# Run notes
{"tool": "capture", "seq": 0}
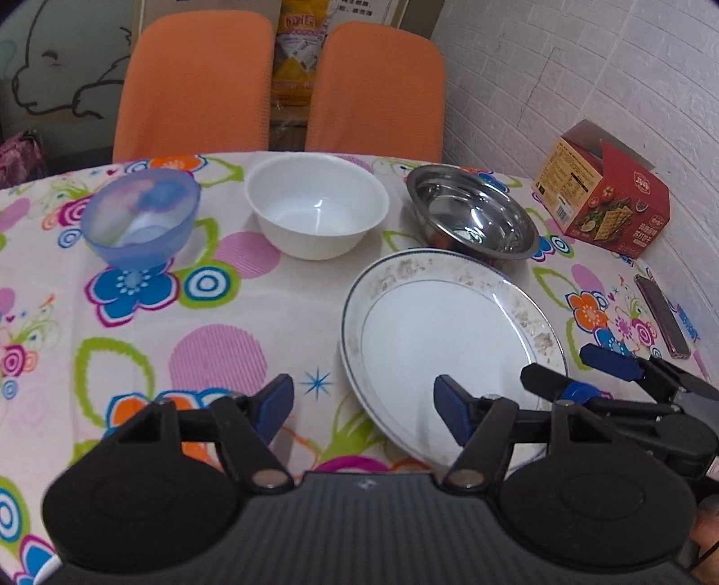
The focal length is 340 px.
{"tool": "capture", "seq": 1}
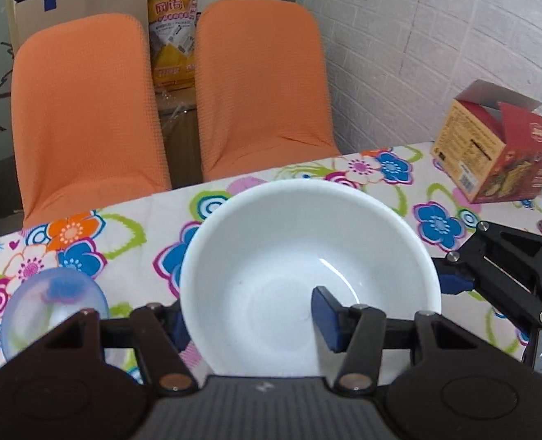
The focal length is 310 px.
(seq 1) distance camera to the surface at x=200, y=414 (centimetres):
5.0
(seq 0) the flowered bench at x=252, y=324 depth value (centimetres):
21.2
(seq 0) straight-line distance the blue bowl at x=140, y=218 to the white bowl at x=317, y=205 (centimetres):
16.3
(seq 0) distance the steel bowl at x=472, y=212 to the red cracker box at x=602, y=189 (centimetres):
21.5
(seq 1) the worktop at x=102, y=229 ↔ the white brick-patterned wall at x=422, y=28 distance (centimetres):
77.6
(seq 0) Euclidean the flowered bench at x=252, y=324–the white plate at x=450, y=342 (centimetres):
14.3
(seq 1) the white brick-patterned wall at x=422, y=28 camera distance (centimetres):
56.7
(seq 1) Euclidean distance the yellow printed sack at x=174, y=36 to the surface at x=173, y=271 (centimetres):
87.7
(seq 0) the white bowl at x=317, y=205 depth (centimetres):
28.9
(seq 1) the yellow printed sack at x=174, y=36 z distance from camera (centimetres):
82.0
